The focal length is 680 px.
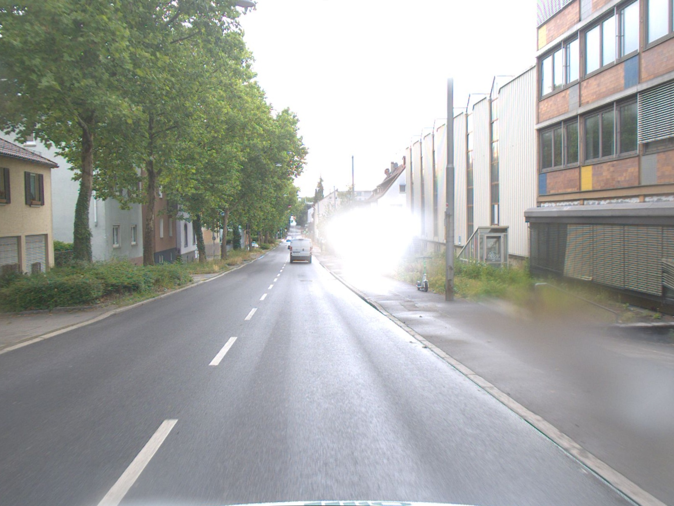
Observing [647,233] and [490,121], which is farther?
[490,121]

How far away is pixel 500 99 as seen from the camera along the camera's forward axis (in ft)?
129

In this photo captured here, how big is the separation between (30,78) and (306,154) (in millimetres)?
58982

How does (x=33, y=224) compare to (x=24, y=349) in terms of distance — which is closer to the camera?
(x=24, y=349)

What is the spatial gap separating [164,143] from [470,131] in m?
22.8

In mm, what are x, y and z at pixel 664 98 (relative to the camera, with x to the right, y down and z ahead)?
(10466, -4721, 21955)

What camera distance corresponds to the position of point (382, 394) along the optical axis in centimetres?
737

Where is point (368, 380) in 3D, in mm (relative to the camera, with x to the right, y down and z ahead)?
(381, 1461, 8186)

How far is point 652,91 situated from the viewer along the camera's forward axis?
2267 cm

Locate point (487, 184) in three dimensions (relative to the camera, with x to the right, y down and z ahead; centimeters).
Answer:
(932, -408, 4243)

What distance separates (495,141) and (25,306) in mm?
30812

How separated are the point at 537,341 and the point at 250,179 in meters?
52.4

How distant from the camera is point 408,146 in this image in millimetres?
71255

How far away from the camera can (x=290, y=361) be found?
9.56m

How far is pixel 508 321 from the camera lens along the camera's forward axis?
562 inches

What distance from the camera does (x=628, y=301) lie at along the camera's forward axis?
2463cm

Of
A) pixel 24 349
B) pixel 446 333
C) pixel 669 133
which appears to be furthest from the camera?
pixel 669 133

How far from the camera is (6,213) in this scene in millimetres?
27197

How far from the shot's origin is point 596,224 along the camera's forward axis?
2593 cm

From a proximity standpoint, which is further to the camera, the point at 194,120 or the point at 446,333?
the point at 194,120

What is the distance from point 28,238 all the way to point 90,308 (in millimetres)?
14996

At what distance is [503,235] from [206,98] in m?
15.8

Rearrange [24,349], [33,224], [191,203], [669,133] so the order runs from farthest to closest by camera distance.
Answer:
[191,203] → [33,224] → [669,133] → [24,349]
